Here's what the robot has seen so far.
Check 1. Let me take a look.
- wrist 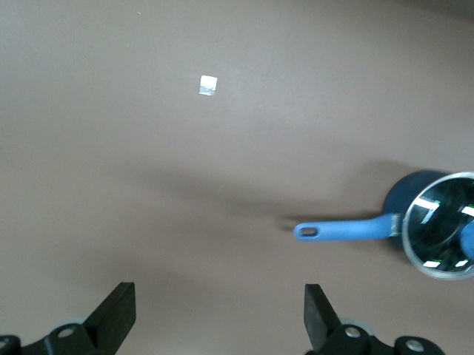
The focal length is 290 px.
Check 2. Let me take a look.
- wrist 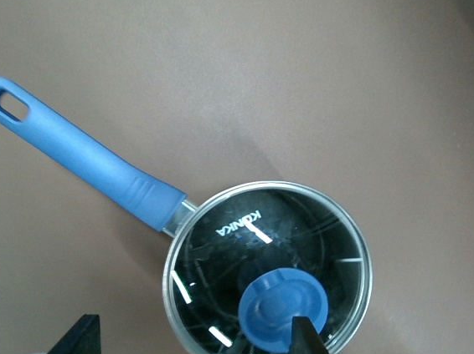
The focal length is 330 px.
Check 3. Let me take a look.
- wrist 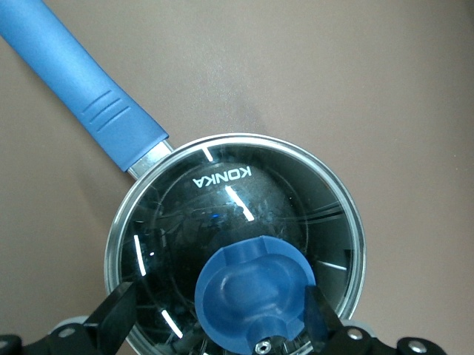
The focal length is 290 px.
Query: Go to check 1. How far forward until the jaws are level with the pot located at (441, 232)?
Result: approx. 28.5 centimeters
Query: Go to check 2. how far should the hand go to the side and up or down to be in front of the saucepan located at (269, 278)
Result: right 4.5 centimeters, then up 0.4 centimeters
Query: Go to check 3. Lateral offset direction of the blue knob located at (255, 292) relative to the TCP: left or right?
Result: right
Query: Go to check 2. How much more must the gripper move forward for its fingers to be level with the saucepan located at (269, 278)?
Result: approx. 5.3 centimeters
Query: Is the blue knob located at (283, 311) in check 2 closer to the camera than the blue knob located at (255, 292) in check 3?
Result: no
